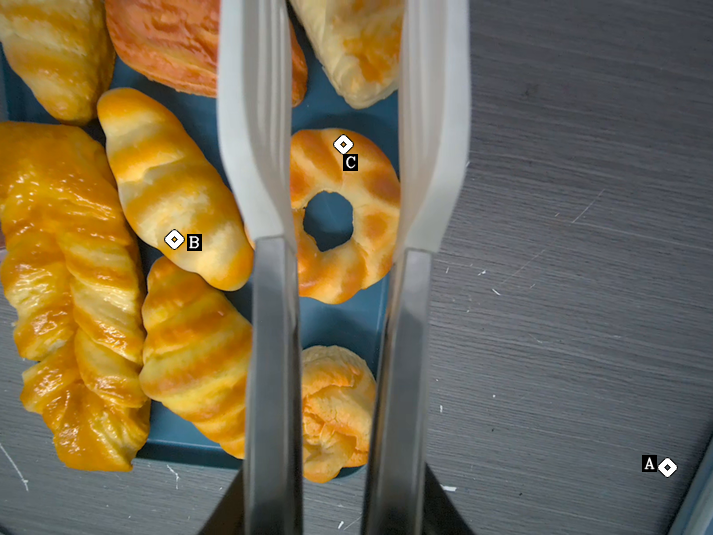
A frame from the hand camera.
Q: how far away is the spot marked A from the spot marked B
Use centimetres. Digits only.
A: 41.0
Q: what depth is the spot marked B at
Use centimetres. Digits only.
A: 17.2
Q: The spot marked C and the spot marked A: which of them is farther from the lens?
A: spot marked A
